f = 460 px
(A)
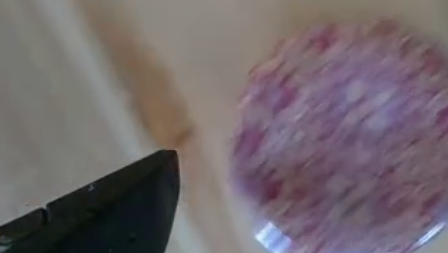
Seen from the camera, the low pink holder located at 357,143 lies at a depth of 104 mm.
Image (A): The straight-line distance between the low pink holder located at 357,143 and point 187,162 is 63 mm.
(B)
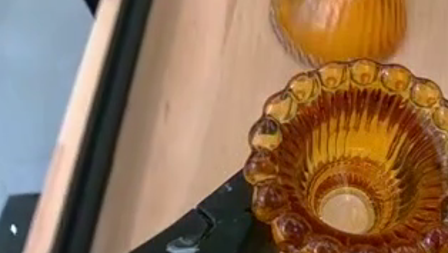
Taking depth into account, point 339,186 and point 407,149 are 18 mm apart.
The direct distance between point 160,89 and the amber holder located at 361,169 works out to 297 mm.
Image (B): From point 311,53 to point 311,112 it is 134 mm.
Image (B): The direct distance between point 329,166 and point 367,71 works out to 23 mm.
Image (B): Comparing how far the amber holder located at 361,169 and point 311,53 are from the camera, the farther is point 311,53.
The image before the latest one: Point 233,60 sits 144 mm from the camera.
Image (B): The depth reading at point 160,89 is 379 mm.
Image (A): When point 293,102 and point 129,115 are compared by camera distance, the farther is point 129,115.
